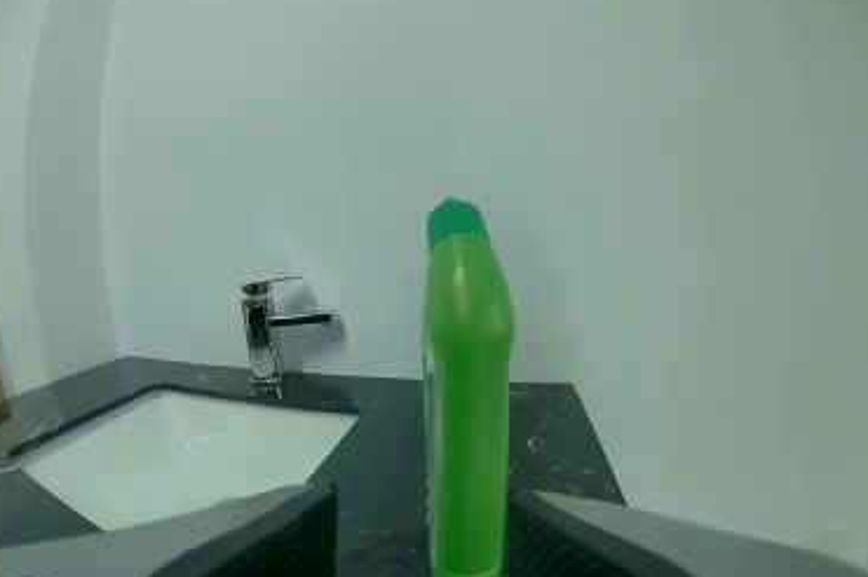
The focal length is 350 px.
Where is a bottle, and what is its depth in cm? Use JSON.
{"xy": [465, 404], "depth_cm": 15.0}
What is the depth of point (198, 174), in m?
0.58
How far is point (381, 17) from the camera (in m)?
0.46
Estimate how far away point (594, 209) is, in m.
0.46
